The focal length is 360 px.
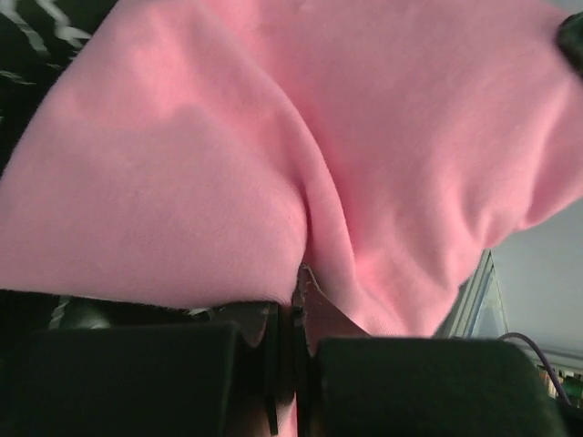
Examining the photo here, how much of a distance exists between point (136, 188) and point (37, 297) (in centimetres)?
7.7

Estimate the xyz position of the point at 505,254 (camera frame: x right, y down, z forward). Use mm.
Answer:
(384, 59, 637)

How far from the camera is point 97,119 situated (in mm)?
125

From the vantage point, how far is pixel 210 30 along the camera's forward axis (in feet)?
0.497

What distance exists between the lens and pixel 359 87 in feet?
0.562

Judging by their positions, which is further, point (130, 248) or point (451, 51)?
point (451, 51)

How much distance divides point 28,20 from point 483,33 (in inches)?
7.97

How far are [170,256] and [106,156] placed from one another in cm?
4.2

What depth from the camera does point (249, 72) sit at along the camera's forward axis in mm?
156

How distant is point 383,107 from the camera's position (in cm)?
16.8

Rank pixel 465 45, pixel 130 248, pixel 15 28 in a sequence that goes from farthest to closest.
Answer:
pixel 465 45 > pixel 15 28 > pixel 130 248

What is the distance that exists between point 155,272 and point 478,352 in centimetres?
10.0

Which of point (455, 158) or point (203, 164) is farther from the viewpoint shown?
point (455, 158)

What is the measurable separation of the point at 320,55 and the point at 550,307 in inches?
27.72

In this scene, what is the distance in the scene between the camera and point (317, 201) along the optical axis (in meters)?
0.149

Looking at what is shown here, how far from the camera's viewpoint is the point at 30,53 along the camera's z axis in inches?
5.79

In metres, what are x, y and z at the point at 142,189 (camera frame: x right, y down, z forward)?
(-0.051, -0.011, 0.120)

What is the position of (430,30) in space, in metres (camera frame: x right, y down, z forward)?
(0.067, -0.093, 0.171)

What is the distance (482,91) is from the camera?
0.544 feet

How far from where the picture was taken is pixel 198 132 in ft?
0.445

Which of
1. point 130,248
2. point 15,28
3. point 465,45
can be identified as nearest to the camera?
point 130,248

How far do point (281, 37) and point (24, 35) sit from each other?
4.34 inches

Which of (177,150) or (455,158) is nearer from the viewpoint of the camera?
(177,150)
